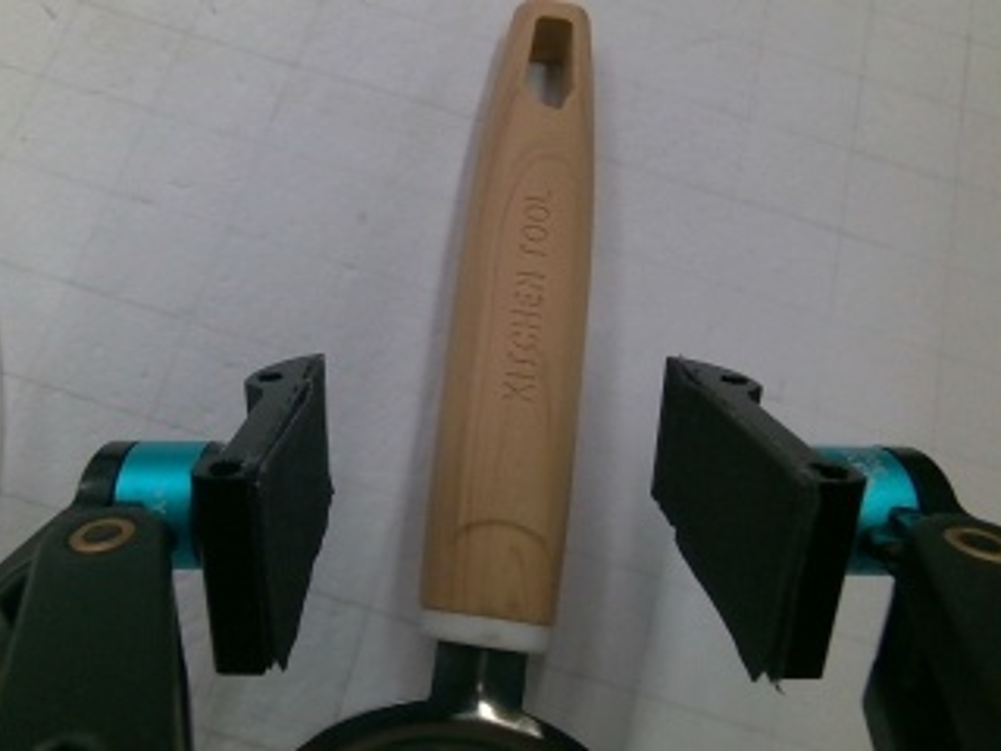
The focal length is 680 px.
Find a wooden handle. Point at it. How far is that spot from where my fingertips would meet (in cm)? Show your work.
Where the fingertips would meet: at (490, 413), depth ≈ 11.2 cm
Wooden handle: at (517, 330), depth ≈ 10.8 cm
Forward = object depth − fingertip depth = 10.8 − 11.2 = -0.4 cm
Right of the fingertips ≈ 0.4 cm
Down from the fingertips ≈ -1.4 cm
Straight-line distance = √(forward² + right² + down²) = √((-0.4)² + 0.4² + (-1.4)²) = 1.5 cm
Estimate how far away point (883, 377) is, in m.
0.131
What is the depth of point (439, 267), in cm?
13.1
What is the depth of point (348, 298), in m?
0.128
